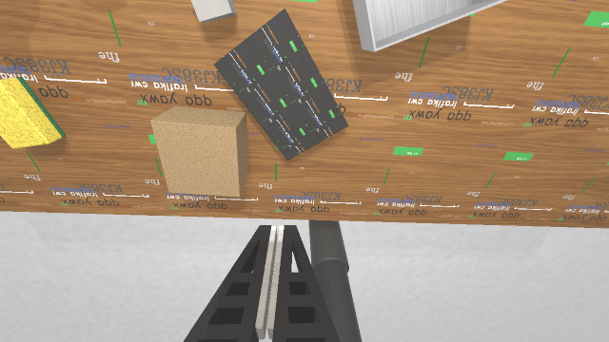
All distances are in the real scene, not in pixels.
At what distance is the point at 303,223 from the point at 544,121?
1.315 metres

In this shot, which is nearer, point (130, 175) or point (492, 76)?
point (492, 76)

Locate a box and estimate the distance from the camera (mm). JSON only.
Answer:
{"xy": [283, 86], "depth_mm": 309}

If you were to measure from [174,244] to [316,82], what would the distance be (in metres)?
1.738

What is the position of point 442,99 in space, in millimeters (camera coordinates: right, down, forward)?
(213, -111, 347)

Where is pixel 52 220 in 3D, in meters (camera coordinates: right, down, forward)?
(-1.643, 0.326, 1.460)

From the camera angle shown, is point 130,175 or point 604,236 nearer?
point 130,175

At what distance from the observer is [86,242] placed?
5.158ft

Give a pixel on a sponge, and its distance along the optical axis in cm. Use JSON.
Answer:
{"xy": [25, 116], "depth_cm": 31.1}

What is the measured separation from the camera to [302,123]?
0.337m

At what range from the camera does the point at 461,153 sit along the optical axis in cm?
39.8

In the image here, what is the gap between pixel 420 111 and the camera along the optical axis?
0.356m

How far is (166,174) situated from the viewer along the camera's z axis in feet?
1.054

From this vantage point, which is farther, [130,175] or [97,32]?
[130,175]

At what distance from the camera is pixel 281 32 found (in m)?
0.276

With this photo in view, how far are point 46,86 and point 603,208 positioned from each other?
1.042 m

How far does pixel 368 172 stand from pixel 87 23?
17.97 inches

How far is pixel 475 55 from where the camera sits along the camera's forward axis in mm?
316

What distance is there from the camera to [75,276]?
1.765 m

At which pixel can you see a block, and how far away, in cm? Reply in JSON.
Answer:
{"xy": [213, 9], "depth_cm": 25.8}
